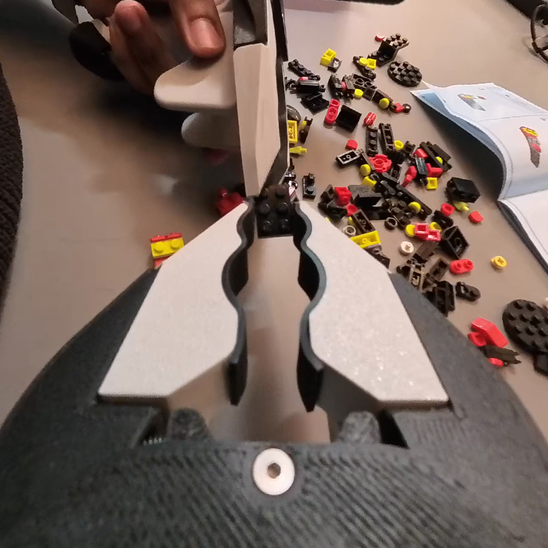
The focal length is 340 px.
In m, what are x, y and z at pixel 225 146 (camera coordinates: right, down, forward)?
(-0.026, -0.069, 0.175)

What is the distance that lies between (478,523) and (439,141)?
10.90 inches

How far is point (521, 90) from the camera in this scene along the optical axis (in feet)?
1.05

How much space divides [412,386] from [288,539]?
0.03 meters

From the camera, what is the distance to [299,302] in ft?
0.62

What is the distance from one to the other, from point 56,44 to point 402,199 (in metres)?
0.27

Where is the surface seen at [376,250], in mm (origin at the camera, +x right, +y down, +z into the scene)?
(59, -15, 196)

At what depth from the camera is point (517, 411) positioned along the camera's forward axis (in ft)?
0.21

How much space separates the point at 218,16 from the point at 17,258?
0.15 m

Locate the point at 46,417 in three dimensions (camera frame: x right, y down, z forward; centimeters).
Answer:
(-4.0, 2.4, 6.4)

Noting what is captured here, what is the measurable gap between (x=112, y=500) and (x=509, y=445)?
0.06m

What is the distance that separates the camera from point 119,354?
2.91 inches

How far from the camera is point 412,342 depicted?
7.6 centimetres

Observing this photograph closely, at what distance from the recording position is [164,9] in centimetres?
17.8

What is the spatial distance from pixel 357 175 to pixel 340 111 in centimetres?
5.4

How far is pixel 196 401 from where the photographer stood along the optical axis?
0.230 feet

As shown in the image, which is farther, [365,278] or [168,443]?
[365,278]

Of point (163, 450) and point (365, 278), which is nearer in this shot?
point (163, 450)

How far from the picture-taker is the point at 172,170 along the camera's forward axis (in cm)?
20.6

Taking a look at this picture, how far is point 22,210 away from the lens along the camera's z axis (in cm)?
17.9
